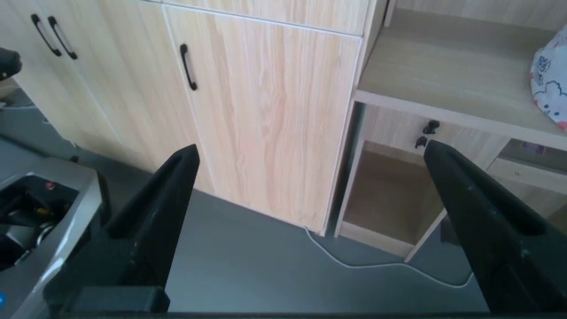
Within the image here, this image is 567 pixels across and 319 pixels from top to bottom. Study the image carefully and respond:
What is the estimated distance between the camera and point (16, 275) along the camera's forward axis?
0.931 m

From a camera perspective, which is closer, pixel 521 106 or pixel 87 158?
pixel 521 106

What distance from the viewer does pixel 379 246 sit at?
1113 mm

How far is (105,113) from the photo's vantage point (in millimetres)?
1092

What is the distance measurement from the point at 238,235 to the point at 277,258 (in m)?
0.182

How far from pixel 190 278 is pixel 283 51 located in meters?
0.859

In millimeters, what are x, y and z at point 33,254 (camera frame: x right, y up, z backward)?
(-827, -292, -966)

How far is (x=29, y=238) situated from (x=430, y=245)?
153.1cm

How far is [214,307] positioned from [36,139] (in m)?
1.375

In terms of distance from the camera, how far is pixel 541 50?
64.3cm

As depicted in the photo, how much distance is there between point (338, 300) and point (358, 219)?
292 millimetres

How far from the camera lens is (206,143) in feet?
3.160

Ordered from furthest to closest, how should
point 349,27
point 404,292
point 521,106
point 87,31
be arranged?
point 404,292 → point 87,31 → point 521,106 → point 349,27

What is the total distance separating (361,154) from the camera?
84.6 cm

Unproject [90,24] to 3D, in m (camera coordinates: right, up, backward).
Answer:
(-0.516, 0.381, -0.779)

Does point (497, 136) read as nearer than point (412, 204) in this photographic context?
Yes

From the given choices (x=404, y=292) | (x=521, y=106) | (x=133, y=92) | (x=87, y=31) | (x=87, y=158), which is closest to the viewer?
(x=521, y=106)

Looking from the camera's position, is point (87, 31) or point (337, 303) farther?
point (337, 303)

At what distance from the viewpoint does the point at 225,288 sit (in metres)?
1.044

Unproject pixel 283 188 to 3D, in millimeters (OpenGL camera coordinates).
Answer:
(0, -75, -982)

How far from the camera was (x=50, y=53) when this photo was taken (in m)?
0.949

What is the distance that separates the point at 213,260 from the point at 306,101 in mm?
732

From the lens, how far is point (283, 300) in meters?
1.018
